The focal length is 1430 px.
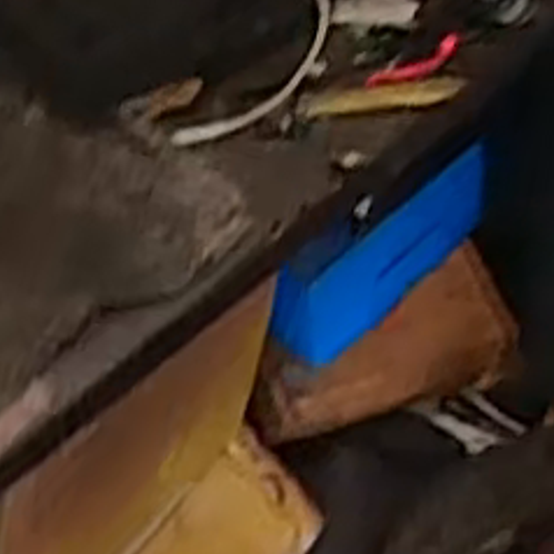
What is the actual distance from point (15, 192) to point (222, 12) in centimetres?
15.4

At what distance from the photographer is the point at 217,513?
110.9 cm

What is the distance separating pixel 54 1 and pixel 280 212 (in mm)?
177

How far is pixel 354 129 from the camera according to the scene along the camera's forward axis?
823 millimetres

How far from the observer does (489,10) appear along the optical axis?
851 mm

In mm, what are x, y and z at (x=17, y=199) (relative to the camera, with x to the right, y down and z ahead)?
(-140, -42, 766)

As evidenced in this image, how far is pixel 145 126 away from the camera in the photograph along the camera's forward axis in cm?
82.3

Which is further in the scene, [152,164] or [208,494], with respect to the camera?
[208,494]

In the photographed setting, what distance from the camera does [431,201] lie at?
1138mm

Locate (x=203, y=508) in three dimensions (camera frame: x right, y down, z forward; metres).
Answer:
(-0.056, 0.175, 1.104)

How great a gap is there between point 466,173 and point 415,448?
0.245 m

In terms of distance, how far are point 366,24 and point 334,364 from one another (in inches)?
14.43

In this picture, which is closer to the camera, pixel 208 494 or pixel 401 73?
pixel 401 73

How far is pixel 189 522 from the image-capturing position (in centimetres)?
110.4

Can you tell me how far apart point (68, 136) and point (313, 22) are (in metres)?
0.158

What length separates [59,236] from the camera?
767mm

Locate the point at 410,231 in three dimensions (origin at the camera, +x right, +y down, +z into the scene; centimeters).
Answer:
(10.6, -3.7, 114.7)

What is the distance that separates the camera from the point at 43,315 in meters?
0.725

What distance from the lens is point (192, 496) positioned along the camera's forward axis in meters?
1.100

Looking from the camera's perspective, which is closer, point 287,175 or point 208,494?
point 287,175

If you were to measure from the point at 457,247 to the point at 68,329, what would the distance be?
0.533 meters
